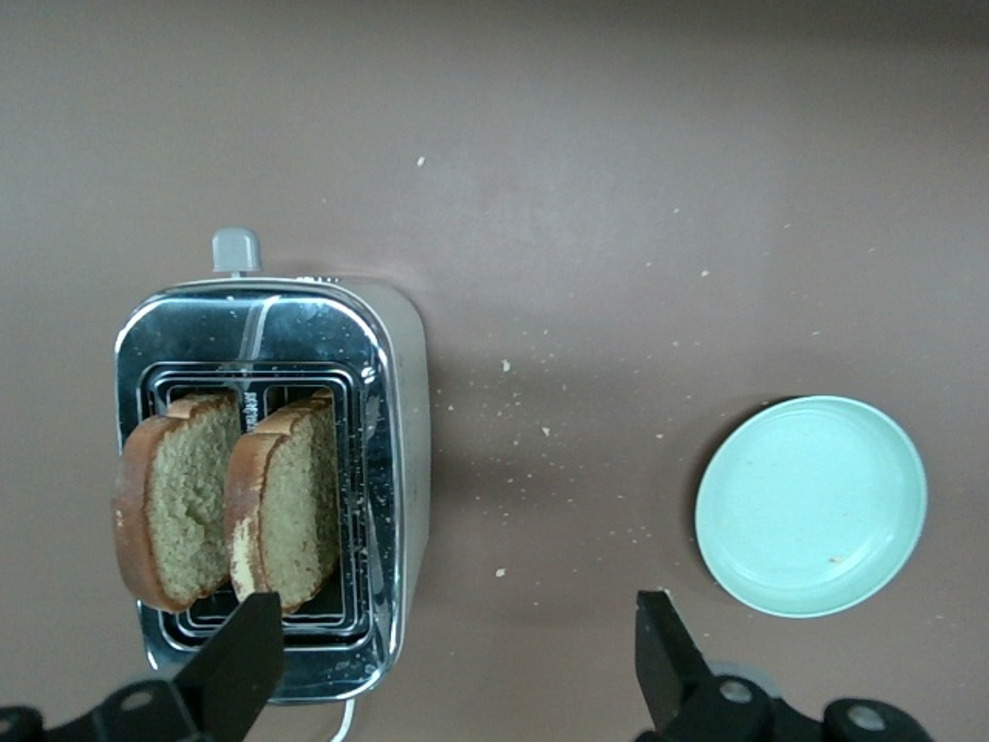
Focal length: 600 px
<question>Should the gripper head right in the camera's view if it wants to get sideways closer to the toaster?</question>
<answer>no</answer>
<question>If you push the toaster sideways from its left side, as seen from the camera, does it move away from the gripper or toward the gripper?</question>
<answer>toward the gripper</answer>
